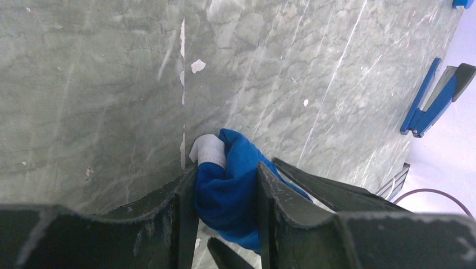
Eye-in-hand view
How far apart are the jaw tips and the blue cloth @ (225, 190)?
The blue cloth @ (225, 190) is 1.0 inches away.
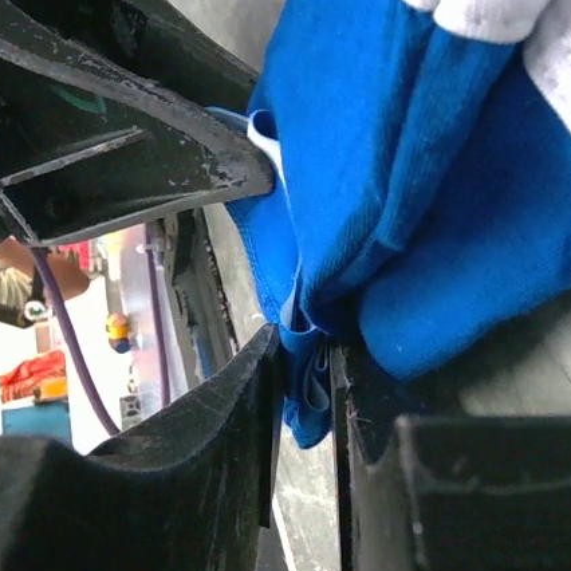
How far apart are the jaw tips and the blue cloth @ (416, 251)?
The blue cloth @ (416, 251) is 2.5 inches away.
